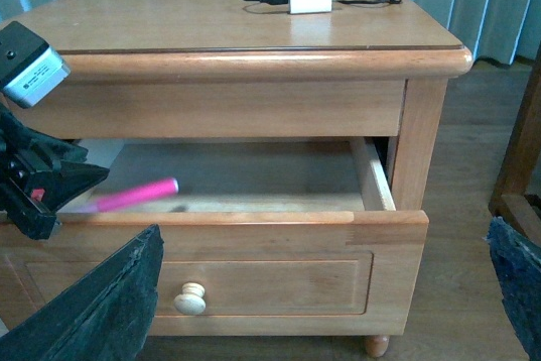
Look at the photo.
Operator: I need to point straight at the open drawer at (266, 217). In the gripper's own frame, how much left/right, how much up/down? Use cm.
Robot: Move the gripper 2.4cm left and 13.2cm down.
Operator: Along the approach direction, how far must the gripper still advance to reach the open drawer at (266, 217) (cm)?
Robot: It's 16.2cm.
